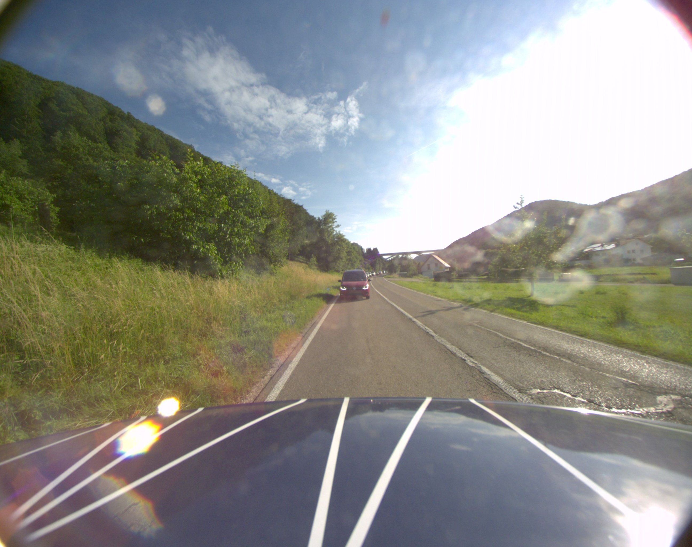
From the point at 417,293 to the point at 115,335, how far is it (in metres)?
16.0

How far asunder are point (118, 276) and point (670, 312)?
2172 cm

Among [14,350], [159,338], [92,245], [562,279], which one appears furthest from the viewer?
[562,279]

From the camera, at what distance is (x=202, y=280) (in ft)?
35.3

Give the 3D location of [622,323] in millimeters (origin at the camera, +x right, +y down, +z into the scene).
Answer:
(8751, 1498, 7714)

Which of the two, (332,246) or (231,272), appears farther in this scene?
(332,246)

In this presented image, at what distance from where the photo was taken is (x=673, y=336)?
6347 mm

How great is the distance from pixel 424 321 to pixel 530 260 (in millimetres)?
13532

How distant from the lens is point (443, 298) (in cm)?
1412

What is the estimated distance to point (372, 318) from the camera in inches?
351

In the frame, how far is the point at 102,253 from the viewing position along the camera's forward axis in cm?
844

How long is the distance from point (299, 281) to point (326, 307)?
859 cm

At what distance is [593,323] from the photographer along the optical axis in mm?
8268

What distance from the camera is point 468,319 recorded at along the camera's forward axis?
8.08 meters

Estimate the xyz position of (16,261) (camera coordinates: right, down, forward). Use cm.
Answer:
(-665, -30, 488)

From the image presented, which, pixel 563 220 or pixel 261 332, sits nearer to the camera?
pixel 261 332

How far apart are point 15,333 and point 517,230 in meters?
22.6

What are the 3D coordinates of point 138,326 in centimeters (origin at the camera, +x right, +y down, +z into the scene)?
(-409, 99, 476)

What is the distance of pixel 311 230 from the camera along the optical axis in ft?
167

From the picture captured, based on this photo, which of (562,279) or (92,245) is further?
(562,279)

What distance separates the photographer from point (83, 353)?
11.4ft

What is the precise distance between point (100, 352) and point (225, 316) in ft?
9.72

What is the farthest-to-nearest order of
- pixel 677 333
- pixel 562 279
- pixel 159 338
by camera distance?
pixel 562 279 → pixel 677 333 → pixel 159 338
